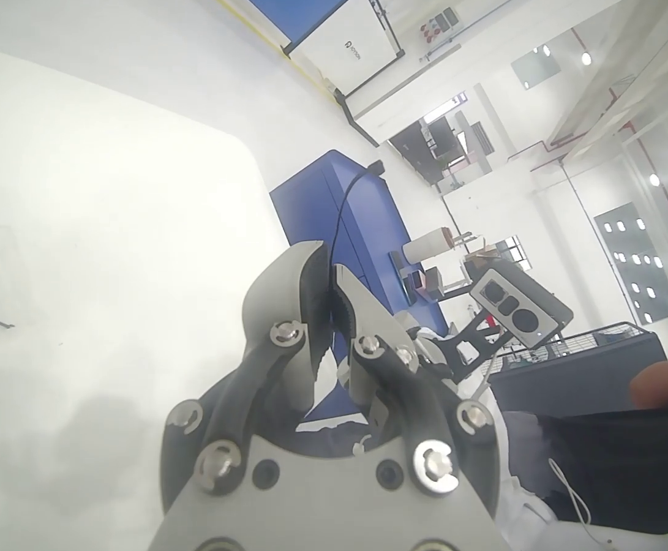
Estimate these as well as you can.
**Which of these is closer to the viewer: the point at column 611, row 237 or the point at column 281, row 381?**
the point at column 281, row 381

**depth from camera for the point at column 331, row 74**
3.8 metres

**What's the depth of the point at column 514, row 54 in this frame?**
3.7 metres

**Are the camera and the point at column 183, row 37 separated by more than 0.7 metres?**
yes

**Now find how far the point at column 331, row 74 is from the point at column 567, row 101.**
4.7 metres

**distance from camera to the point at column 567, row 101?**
5.2 metres

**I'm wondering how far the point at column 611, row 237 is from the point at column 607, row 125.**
2.1 metres

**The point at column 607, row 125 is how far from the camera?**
5.1 metres

